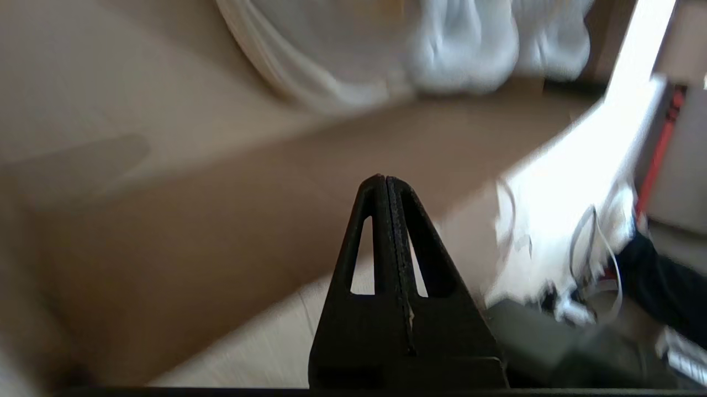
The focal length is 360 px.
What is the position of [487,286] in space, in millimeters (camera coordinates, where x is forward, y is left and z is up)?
(580, -220, -136)

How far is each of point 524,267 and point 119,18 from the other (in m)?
0.705

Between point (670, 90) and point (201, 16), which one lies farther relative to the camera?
point (670, 90)

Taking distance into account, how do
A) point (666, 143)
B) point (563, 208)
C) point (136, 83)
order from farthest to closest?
1. point (666, 143)
2. point (563, 208)
3. point (136, 83)

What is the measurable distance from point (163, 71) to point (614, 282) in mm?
1332

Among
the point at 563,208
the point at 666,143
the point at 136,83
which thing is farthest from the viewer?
the point at 666,143

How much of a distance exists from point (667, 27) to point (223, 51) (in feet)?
2.963

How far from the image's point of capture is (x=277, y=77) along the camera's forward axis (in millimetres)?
189

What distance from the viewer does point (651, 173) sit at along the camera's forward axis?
41.37 inches

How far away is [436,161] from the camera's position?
0.612 ft

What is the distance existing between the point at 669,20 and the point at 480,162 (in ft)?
2.664

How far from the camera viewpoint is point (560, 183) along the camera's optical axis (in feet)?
2.100

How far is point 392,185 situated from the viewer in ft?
0.377

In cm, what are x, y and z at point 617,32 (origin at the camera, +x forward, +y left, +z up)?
(20.9, -15.6, 10.1)

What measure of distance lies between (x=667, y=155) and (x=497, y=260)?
811 millimetres

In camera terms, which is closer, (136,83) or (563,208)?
(136,83)

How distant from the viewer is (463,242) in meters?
0.460

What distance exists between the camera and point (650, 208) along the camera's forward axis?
1131mm

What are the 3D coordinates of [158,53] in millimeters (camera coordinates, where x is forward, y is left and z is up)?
(158, 86, 67)

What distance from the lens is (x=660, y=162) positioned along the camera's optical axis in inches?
40.00

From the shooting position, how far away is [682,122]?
0.927 meters

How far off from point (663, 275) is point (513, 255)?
0.767 meters
